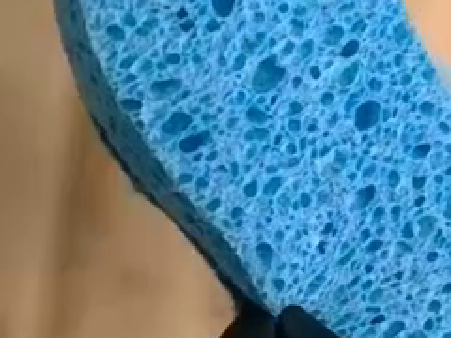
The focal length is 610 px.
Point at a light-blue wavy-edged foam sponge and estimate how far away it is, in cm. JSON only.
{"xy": [271, 100], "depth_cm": 10.0}
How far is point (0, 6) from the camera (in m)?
0.144
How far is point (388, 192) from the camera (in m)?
0.111
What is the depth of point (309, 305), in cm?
10.6
